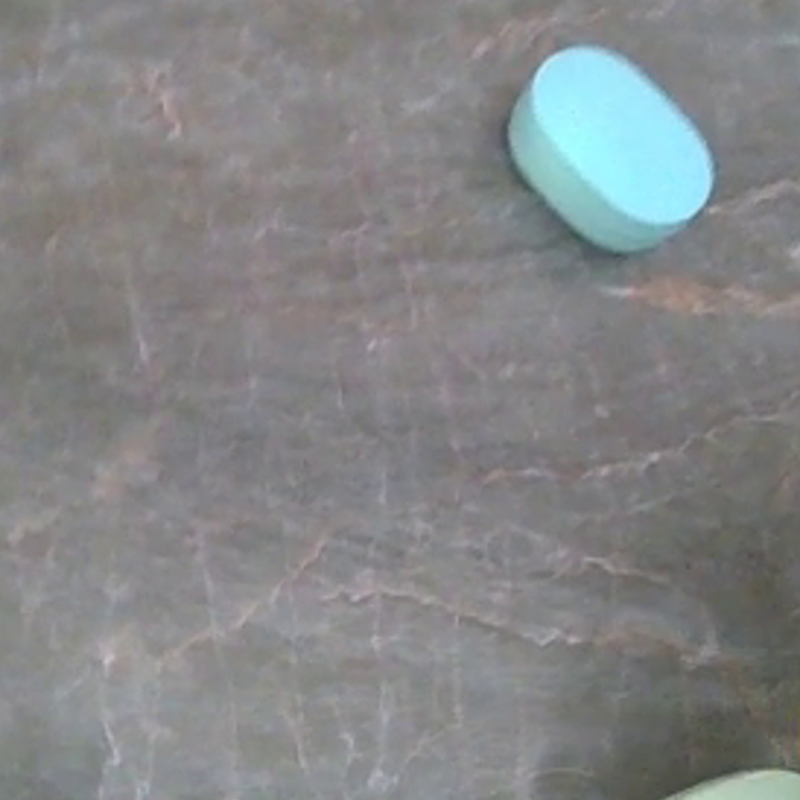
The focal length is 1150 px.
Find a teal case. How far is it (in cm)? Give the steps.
Pixel: (614, 144)
Opposite edges: (534, 77), (683, 226)
Size in pixels = √((683 - 534)² + (226 - 77)²) = 211 px
Physical size ≈ 5.7 cm
Depth = focal length × physical size / size in pixels = 1150 × 5.7 / 211 = 31.1 cm
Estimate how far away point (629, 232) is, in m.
0.32
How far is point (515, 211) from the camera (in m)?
0.33
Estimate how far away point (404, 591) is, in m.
0.28
